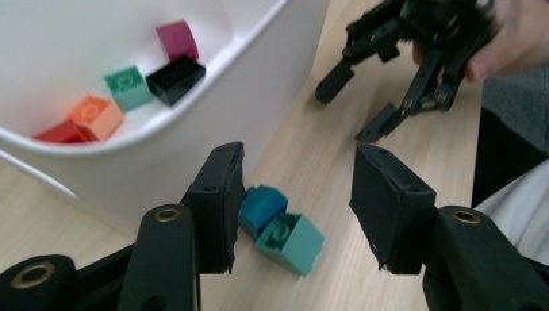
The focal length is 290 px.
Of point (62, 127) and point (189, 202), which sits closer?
point (189, 202)

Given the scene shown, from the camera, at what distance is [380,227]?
8.3 cm

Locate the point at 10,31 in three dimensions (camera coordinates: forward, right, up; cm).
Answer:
(19.2, -17.6, 8.2)

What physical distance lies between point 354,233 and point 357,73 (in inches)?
7.39

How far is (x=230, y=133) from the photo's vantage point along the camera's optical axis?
0.154 metres

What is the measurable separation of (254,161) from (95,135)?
0.437 ft

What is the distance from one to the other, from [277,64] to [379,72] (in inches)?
8.12

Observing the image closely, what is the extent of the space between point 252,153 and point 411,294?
153 mm

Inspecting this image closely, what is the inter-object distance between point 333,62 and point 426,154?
14.6 centimetres

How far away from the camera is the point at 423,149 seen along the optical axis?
280 mm

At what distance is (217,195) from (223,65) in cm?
5.7

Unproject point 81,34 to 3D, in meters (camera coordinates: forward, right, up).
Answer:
(0.238, -0.159, 0.100)

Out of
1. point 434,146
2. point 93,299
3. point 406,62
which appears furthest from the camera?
point 406,62

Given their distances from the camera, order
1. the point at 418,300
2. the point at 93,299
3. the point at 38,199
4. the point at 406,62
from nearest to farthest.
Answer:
the point at 93,299 → the point at 418,300 → the point at 38,199 → the point at 406,62

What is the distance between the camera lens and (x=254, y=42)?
12.5 cm

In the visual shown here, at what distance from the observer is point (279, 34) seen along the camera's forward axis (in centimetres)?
15.2

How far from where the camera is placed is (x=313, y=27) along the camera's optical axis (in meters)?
0.217

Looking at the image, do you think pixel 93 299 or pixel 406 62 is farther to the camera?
pixel 406 62

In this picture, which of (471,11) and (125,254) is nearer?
(125,254)

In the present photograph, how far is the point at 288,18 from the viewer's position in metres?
0.154

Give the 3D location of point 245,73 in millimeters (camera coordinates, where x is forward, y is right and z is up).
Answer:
(133, -13, 37)

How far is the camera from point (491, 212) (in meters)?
0.278

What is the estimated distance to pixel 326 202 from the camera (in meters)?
0.245
